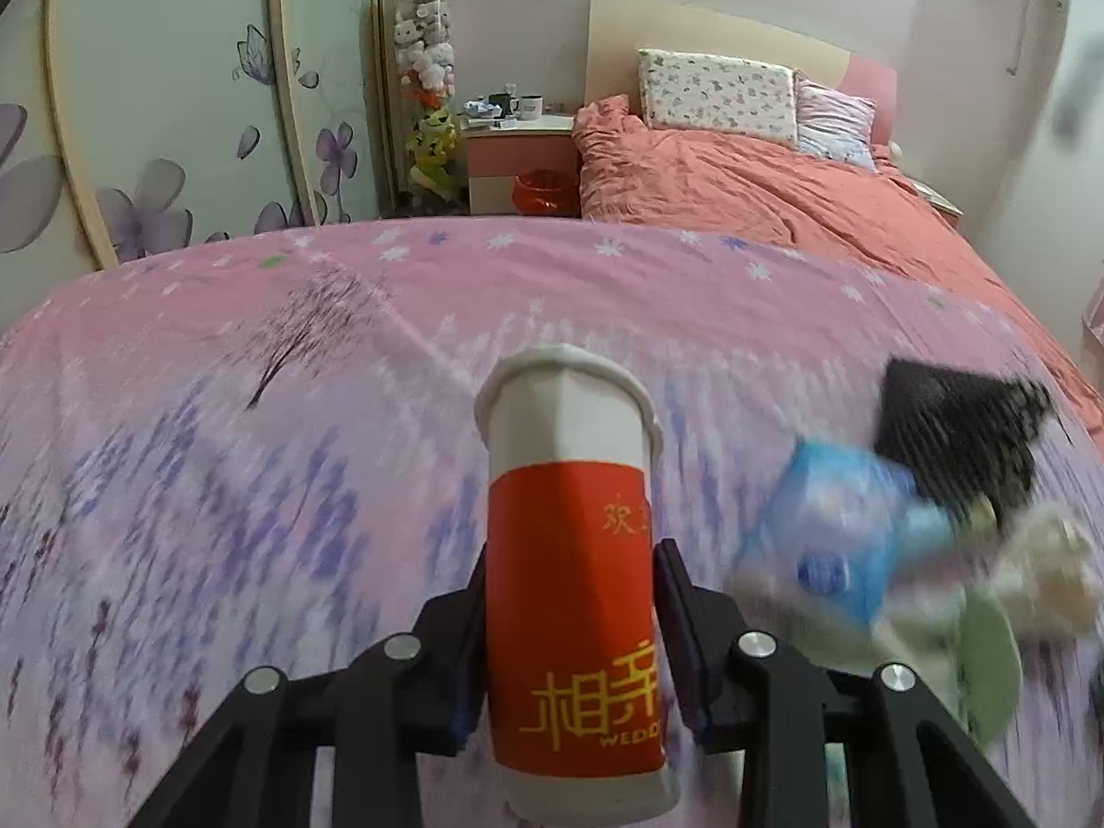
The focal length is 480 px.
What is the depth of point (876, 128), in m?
1.570
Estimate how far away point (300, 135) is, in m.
1.020
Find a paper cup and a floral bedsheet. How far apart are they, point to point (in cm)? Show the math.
Paper cup: at (569, 430), depth ≈ 9.7 cm
Floral bedsheet: at (221, 458), depth ≈ 18.2 cm
Gap in the image plane ≈ 16.8 cm
Depth gap = 18.2 - 9.7 = 8.5 cm
Straight-line distance = sqrt(gap in the image plane^2 + depth gap^2) = sqrt(16.8^2 + 8.5^2) = 18.8 cm
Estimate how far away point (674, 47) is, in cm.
140.8
